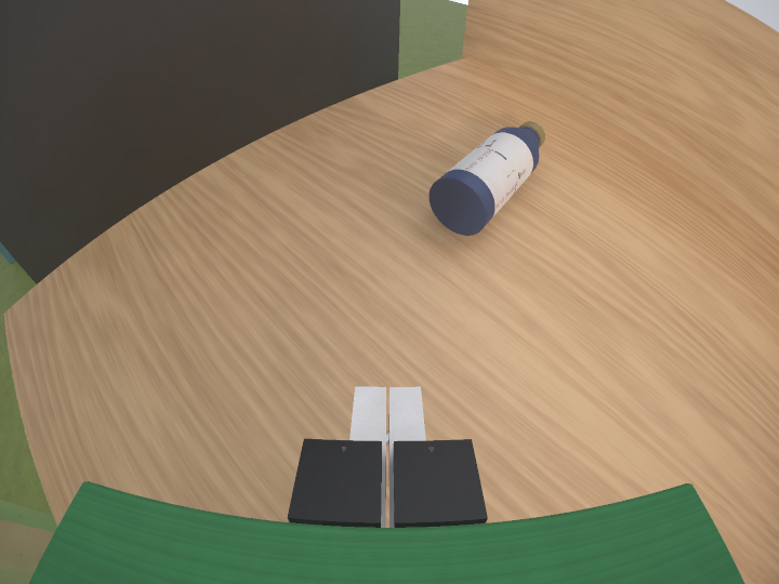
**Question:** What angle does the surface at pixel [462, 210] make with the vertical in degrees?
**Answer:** Approximately 0 deg.

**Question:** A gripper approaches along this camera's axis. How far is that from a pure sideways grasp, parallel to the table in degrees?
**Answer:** Approximately 54 deg.

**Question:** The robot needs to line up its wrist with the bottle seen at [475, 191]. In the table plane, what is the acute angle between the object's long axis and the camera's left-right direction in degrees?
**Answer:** Approximately 52 deg.

